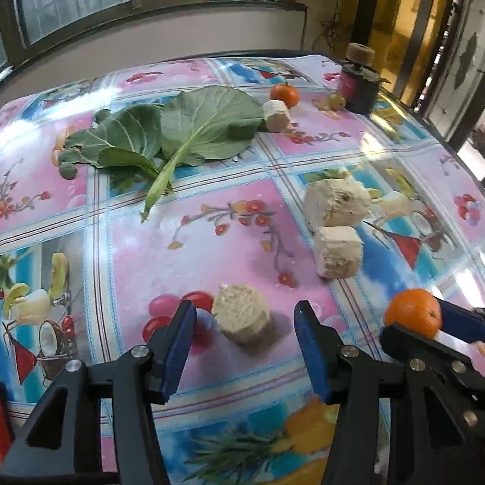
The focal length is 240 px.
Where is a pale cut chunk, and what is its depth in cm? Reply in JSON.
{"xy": [242, 314], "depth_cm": 10.2}
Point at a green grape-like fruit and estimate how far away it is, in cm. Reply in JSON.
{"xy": [337, 101], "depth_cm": 23.1}
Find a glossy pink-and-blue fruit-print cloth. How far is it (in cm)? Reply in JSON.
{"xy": [209, 233], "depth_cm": 14.9}
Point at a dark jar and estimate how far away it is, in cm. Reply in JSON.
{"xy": [358, 84], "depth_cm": 21.2}
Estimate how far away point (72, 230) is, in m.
0.14
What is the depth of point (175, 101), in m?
0.20
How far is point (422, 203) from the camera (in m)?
0.17
